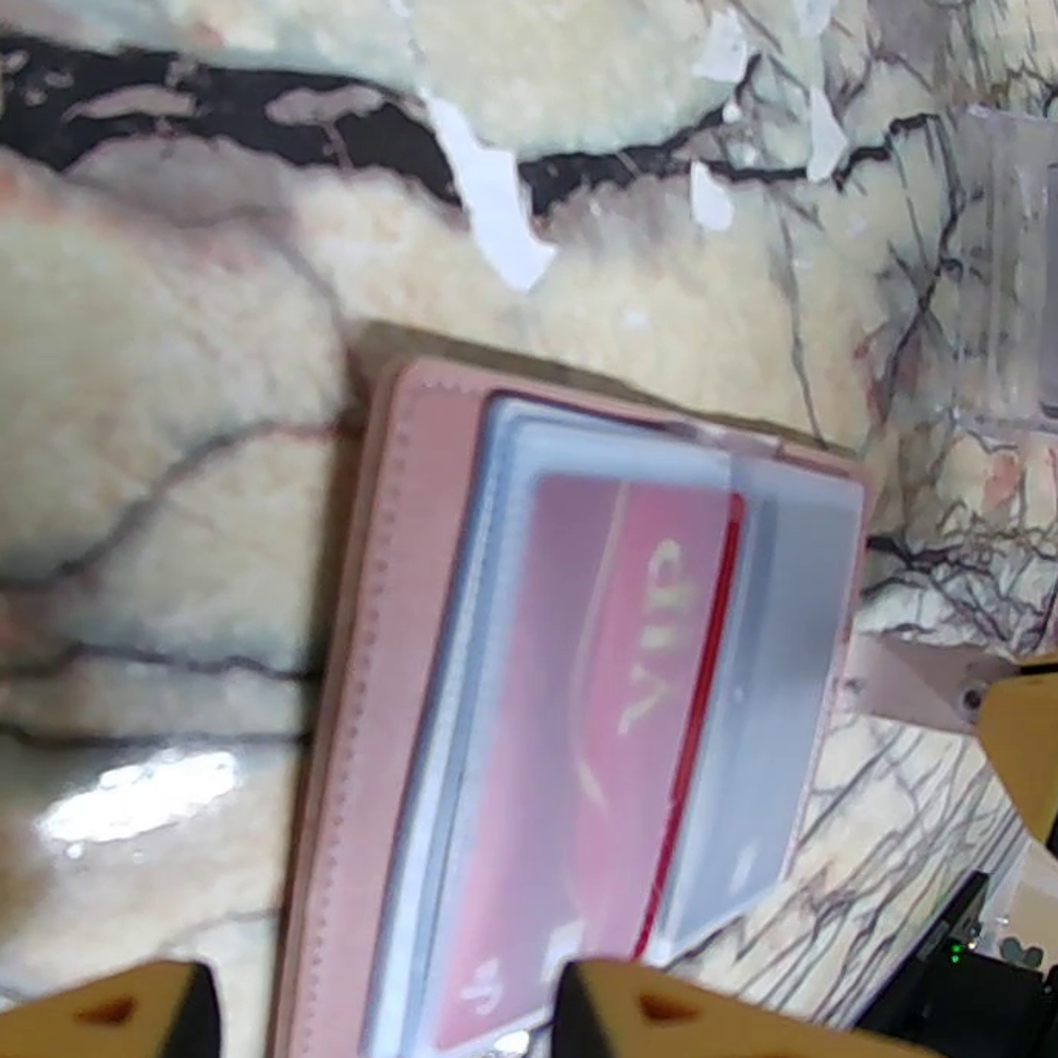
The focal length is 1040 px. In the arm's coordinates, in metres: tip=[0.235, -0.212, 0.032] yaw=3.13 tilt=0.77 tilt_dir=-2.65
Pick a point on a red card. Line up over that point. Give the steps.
Red card: at (620, 591)
Where the gripper would land: (180, 866)
Offset right in the image ≈ 0.064 m
Offset up in the image ≈ 0.026 m
Image right, in the arm's axes = (cos(yaw), sin(yaw)) = (cos(3.13), sin(3.13)) = (-1.000, 0.012)
Image up, in the arm's axes = (-sin(yaw), cos(yaw)) = (-0.012, -1.000)
Move = offset right · image right + offset up · image up = 0.064 · (-1.000, 0.012) + 0.026 · (-0.012, -1.000) = (-0.064, -0.025) m
Target = tip + move = (0.235, -0.212) + (-0.064, -0.025) = (0.171, -0.237) m
Distance to move = √((-0.064)² + (-0.025)²) = 0.069 m
Already lined up (within 0.02 m)? 0.069 ≥ 0.02, so no
